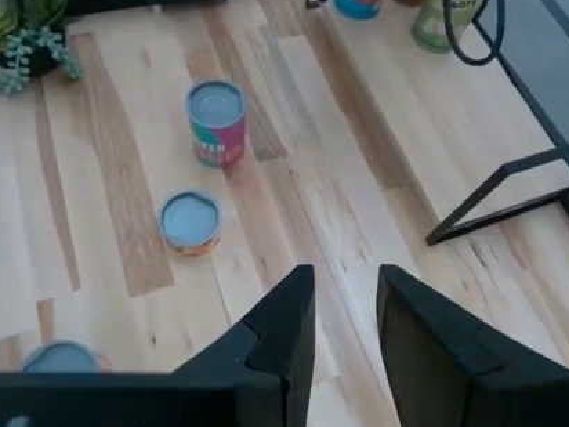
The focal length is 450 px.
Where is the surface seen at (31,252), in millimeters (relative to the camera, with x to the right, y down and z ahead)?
(-269, 41, 487)

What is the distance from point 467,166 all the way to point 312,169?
18.7 centimetres

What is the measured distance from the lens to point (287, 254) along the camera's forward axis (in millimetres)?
510

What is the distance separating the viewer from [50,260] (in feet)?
1.591

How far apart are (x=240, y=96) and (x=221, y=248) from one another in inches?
6.68

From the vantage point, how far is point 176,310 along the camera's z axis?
0.475 meters

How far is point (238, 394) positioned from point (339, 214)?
50.2 centimetres

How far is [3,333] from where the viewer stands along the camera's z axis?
45.2 cm

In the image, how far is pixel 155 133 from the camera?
1.837 feet

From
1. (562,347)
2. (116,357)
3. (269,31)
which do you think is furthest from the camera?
(269,31)

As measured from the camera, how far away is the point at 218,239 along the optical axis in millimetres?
504

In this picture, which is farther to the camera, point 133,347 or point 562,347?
point 562,347

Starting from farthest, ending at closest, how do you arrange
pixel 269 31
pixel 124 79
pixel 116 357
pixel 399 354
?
pixel 269 31 → pixel 124 79 → pixel 116 357 → pixel 399 354

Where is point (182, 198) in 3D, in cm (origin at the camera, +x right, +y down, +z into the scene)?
(-11.0, -1.7, 49.5)

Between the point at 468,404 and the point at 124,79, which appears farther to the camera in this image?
the point at 124,79

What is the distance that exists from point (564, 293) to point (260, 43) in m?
0.514

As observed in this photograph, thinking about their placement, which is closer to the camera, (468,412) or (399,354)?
(468,412)

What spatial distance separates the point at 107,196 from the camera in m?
0.520

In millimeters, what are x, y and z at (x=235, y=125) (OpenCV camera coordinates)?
(-51, -94, 479)

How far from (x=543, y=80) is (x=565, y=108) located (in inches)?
6.05

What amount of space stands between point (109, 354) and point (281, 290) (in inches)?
16.55

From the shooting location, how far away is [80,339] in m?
0.455

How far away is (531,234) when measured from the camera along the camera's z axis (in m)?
0.545
